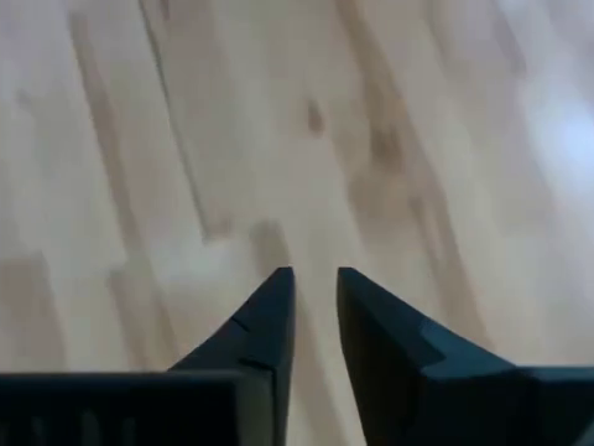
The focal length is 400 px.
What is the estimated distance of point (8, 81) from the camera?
22.7cm

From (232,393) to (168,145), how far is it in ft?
0.72

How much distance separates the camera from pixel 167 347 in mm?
220

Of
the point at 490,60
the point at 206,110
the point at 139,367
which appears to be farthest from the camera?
the point at 490,60

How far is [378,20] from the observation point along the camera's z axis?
26.5cm

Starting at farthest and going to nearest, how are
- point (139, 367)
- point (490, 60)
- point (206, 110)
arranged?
point (490, 60) > point (206, 110) > point (139, 367)

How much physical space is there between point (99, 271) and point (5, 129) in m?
0.10

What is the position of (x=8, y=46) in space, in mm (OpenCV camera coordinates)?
(-170, -104, 230)

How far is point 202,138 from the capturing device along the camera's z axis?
0.24 metres

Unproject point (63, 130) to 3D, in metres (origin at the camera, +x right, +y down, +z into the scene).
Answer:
(-0.135, -0.053, 0.228)

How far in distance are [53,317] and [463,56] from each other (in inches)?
11.67

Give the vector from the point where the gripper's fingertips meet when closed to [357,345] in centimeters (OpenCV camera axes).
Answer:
(0.5, 0.8, -2.4)

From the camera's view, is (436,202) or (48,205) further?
(436,202)

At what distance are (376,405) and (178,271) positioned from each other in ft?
0.56

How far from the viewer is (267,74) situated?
249 millimetres

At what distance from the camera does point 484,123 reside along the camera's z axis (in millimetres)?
264

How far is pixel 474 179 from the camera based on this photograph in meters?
0.26

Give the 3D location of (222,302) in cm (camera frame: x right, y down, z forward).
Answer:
(-4.2, 4.5, 22.7)

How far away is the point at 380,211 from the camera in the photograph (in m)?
0.25

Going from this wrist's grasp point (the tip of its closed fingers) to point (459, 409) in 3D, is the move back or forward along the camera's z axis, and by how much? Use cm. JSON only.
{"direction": "back", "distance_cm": 6.1}

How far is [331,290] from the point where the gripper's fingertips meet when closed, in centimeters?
12.9

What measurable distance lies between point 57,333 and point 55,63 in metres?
0.16

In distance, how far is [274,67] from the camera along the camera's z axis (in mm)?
250

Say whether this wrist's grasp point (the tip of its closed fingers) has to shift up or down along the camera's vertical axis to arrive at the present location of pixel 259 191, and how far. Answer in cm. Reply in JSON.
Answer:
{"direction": "up", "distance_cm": 3.7}

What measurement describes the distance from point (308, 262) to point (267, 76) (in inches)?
4.60

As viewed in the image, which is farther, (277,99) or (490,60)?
(490,60)

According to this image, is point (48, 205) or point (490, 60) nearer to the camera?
point (48, 205)
